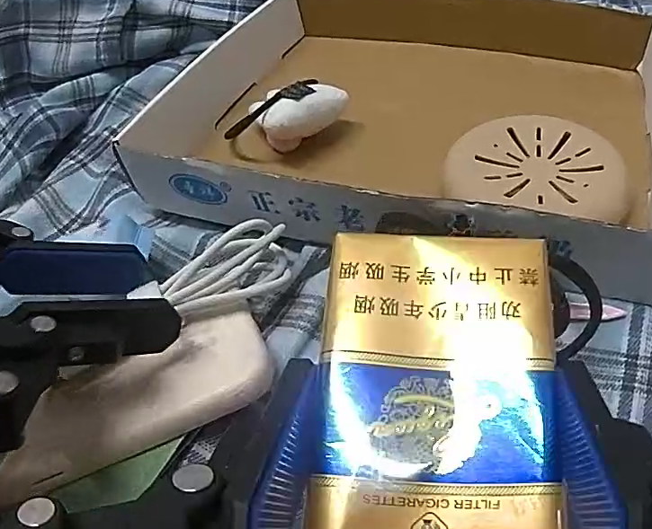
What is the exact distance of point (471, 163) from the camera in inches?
8.65

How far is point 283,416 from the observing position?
100mm

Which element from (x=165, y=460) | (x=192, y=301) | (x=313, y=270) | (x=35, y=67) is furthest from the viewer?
(x=35, y=67)

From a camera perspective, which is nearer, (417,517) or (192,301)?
(417,517)

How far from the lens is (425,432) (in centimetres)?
10.7

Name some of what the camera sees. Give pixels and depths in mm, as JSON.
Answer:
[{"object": "box", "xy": [397, 207], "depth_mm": 187}, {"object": "case", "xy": [118, 485], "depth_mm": 164}, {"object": "round vented puck", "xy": [540, 171], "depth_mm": 215}, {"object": "cigarette pack", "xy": [437, 413], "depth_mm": 108}]

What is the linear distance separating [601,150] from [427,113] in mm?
98

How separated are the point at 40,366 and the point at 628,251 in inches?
7.08

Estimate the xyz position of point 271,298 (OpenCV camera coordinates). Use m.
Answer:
(-0.021, 0.013, 0.215)

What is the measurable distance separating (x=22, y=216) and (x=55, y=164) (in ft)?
0.203

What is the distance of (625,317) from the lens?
0.177 metres

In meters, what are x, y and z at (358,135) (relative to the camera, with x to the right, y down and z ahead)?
(0.016, -0.066, 0.278)

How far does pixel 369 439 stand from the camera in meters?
0.108

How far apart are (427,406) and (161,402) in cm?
9.9

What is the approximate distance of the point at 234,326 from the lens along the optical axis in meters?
0.192

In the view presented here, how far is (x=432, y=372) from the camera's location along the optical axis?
0.113 m

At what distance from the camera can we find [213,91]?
296 millimetres

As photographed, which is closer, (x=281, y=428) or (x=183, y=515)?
(x=183, y=515)
